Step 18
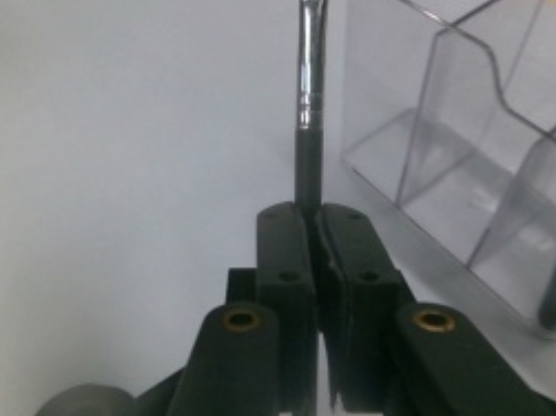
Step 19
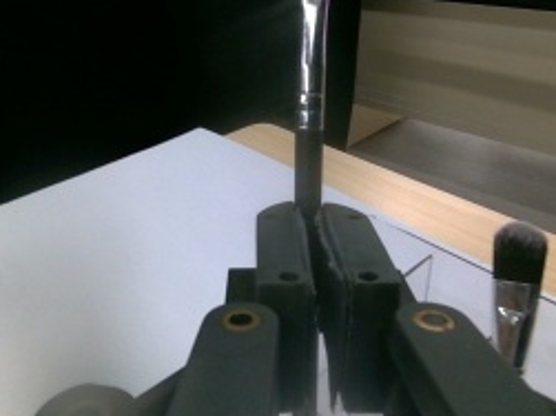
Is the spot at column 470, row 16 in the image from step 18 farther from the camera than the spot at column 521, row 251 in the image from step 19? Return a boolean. false
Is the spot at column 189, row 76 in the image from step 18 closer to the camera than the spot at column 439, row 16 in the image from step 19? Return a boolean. true
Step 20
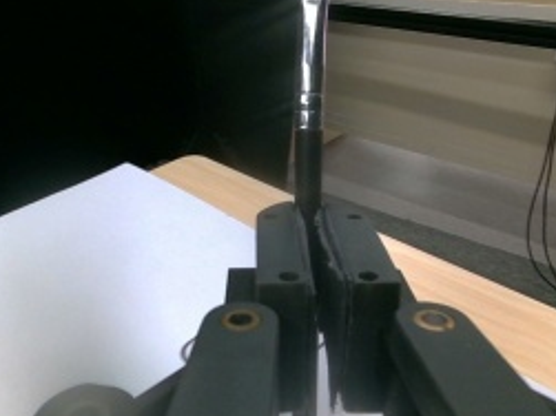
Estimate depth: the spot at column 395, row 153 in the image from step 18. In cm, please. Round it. about 20 centimeters
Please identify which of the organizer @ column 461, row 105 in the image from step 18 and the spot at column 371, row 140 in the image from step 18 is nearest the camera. the organizer @ column 461, row 105 in the image from step 18
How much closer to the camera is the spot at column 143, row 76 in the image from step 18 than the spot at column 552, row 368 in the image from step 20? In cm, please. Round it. 5 centimeters
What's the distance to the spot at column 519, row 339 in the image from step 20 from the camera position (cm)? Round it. about 37 centimeters
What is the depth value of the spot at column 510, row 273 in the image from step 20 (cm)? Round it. about 146 centimeters
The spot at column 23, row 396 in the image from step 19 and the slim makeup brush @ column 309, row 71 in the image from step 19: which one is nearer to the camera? the slim makeup brush @ column 309, row 71 in the image from step 19
